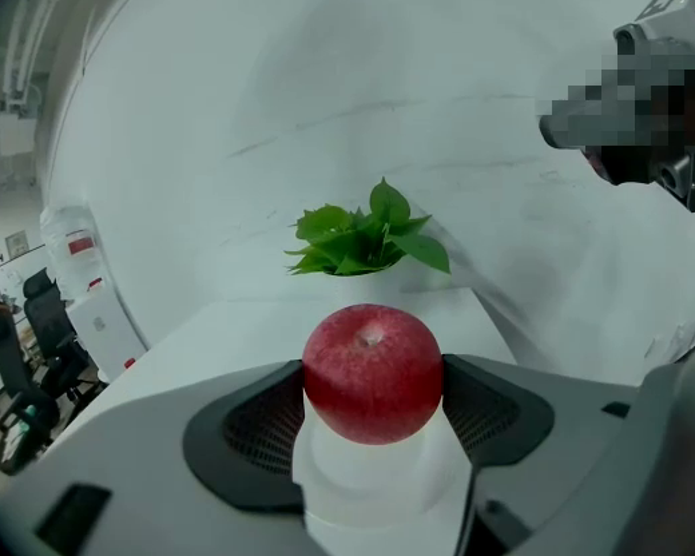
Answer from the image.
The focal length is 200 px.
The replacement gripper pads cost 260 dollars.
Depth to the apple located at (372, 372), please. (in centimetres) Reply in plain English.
From the lens, the apple located at (372, 372) is about 6.8 cm away.
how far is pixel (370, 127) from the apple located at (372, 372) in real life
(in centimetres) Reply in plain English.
The distance separating the apple located at (372, 372) and pixel (370, 127) is roughly 33.4 cm.
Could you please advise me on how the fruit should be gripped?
Gently, to avoid bruising it.
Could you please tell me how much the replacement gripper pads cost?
260 dollars.
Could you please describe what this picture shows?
A gripper with dark pads is holding a red apple above a white plate on a white table, with a leafy green plant behind it and office chairs and a water dispenser off to the left.
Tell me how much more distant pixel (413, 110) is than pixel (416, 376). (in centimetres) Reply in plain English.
The depth of pixel (413, 110) exceeds that of pixel (416, 376) by 16.8 cm.
